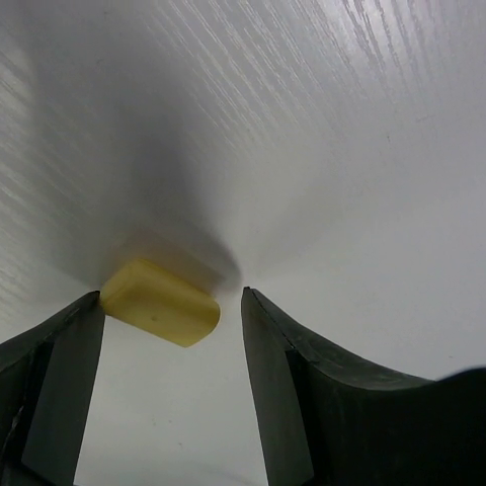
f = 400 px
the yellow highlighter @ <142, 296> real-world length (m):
0.041
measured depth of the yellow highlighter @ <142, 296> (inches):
5.2
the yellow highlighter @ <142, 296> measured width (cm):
2.2
